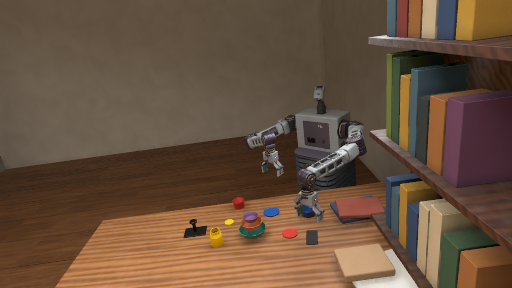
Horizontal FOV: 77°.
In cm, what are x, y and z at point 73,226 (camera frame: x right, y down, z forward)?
(-208.1, 94.1, 369.3)

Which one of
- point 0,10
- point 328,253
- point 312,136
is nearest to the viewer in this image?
point 328,253

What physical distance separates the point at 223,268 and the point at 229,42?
4472mm

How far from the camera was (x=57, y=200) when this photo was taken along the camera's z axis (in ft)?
14.459

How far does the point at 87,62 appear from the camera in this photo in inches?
213.18

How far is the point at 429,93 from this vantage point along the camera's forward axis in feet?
3.639

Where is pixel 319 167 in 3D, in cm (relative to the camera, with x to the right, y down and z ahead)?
(31.9, 11.8, 162.7)

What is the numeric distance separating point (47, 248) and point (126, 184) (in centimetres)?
139.7

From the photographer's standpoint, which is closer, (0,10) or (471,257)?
(471,257)

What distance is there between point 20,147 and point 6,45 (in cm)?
177.6

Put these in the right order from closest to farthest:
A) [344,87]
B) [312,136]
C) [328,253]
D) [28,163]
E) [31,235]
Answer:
[328,253], [312,136], [31,235], [344,87], [28,163]

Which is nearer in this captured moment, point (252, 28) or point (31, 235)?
point (31, 235)

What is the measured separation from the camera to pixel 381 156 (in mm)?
3595

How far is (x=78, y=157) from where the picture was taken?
19.575 feet

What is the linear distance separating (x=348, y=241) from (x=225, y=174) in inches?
117.01

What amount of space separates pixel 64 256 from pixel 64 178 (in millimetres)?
2363

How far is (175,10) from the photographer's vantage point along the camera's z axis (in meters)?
5.207

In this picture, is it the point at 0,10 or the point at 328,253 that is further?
the point at 0,10

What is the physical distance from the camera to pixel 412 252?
1.318 metres

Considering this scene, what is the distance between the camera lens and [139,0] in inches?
202.19

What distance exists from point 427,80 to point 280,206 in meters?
1.214

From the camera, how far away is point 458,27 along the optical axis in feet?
2.791

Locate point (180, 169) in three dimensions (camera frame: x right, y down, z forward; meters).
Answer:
(-1.135, 0.383, 4.868)
